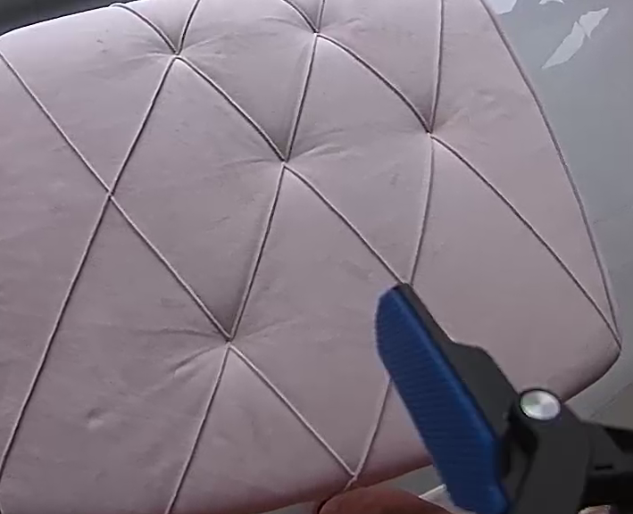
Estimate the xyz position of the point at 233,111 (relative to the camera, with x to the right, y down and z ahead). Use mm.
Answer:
(-80, -141, 518)

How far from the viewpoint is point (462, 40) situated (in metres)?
0.593

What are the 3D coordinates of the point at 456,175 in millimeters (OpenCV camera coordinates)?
(144, -77, 542)

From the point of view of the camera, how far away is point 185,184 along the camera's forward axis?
49.1cm

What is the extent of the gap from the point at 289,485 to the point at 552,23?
1585 millimetres

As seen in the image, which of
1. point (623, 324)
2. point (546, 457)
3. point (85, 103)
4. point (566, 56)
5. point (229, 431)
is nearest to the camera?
point (546, 457)

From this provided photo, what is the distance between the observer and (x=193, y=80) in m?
0.520

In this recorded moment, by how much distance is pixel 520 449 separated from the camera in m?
0.088

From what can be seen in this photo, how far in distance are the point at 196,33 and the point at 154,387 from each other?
0.365 m

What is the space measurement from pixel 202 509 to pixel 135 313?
7.30 inches

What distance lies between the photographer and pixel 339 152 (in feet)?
1.730

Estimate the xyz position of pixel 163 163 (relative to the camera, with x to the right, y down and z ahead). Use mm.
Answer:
(-142, -86, 491)

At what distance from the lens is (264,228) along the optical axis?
495 millimetres

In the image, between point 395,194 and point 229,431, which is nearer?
point 229,431

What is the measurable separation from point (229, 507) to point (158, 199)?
0.940 feet

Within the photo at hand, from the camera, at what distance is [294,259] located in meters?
0.493

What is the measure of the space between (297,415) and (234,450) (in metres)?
0.060

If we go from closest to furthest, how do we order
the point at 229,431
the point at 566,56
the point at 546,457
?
the point at 546,457 → the point at 229,431 → the point at 566,56

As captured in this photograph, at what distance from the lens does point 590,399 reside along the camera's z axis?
120.4cm

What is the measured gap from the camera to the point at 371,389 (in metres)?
0.474

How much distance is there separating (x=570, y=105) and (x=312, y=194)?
48.41 inches

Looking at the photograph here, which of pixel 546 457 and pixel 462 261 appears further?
pixel 462 261
